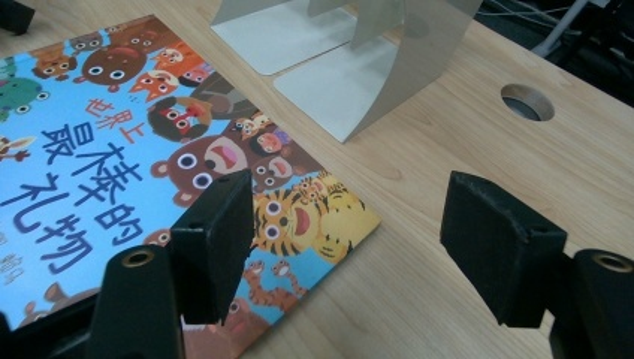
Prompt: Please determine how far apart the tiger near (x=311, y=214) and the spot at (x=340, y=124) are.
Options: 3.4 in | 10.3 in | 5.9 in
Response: 3.4 in

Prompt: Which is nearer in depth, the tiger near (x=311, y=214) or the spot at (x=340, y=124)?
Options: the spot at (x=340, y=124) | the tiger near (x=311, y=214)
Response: the tiger near (x=311, y=214)

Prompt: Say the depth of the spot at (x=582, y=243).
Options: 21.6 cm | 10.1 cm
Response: 21.6 cm

